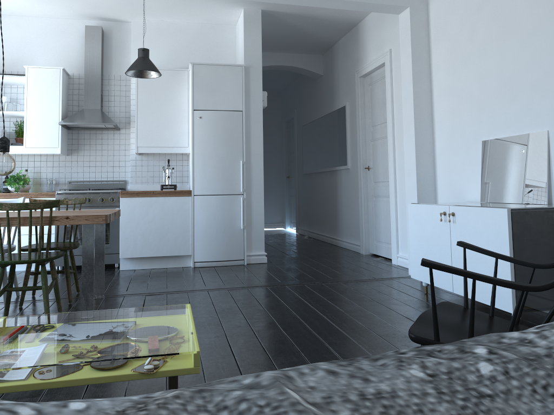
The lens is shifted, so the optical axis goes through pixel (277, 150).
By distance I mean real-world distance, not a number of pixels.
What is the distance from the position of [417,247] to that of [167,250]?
283cm

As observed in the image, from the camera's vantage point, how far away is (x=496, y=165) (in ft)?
12.2

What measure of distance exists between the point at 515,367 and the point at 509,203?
10.8 feet

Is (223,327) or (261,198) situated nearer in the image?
(223,327)

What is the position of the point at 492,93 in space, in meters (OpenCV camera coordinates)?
(1.72, -0.46, 3.81)

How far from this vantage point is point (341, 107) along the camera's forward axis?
706 cm

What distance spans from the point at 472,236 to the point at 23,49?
5604 millimetres

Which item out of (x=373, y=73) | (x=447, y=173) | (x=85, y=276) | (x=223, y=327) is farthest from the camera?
(x=373, y=73)

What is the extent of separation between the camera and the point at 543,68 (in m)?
3.29

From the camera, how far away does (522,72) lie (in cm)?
348

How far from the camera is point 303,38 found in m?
7.09

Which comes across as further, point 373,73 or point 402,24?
point 373,73

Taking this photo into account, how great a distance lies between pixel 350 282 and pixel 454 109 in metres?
1.84

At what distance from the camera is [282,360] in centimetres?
242

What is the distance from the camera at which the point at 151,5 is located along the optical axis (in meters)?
5.74

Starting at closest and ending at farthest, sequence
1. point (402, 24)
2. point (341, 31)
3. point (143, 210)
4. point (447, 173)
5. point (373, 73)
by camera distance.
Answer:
point (447, 173)
point (402, 24)
point (143, 210)
point (373, 73)
point (341, 31)

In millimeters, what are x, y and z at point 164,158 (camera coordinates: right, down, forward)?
(-1440, 94, 6113)

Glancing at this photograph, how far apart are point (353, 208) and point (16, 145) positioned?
4.33 metres

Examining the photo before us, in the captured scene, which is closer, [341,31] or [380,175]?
[380,175]

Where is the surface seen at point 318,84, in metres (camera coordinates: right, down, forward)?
(0.72, -1.14, 8.16)

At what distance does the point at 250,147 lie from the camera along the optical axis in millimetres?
5737

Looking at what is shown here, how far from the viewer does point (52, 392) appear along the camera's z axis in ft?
6.84

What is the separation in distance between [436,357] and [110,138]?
632 cm
